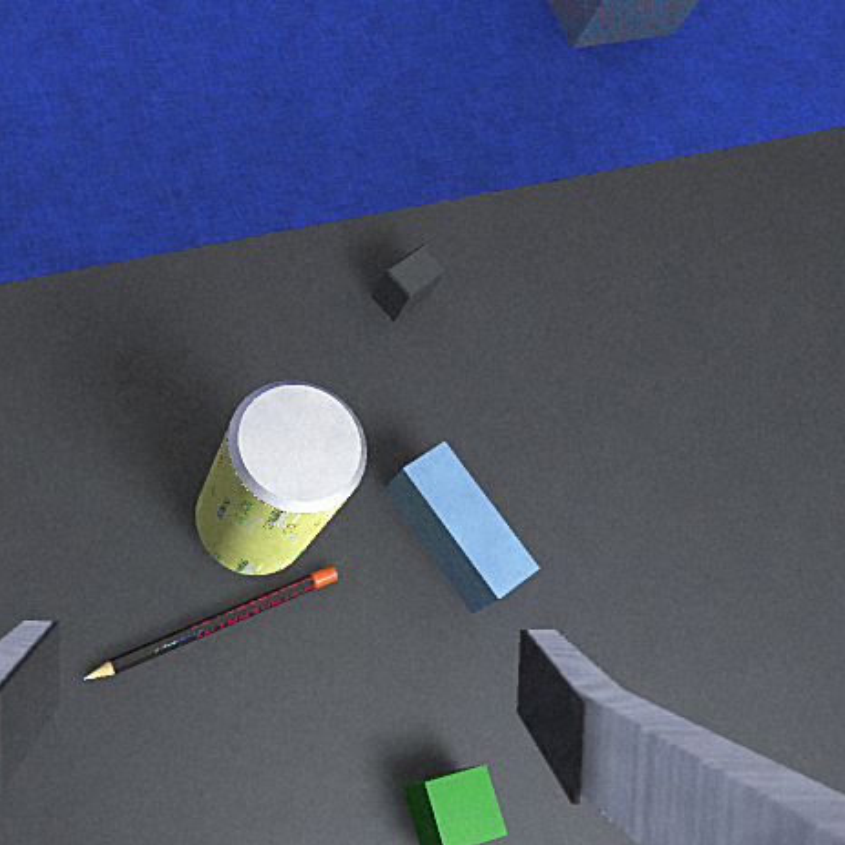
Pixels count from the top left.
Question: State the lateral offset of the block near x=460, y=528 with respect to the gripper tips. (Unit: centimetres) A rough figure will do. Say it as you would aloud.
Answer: right: nine centimetres

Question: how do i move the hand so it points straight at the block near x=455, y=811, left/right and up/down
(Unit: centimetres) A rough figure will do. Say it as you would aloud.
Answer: right: eight centimetres, down: eighteen centimetres

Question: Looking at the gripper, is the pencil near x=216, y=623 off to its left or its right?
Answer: left

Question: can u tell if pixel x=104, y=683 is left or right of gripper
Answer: left

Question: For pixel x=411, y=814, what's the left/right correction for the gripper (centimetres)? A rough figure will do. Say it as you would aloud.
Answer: right: six centimetres

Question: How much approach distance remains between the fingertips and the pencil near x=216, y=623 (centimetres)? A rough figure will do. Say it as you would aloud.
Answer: thirty-seven centimetres

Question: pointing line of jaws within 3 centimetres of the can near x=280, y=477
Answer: yes

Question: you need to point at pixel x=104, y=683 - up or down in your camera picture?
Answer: down

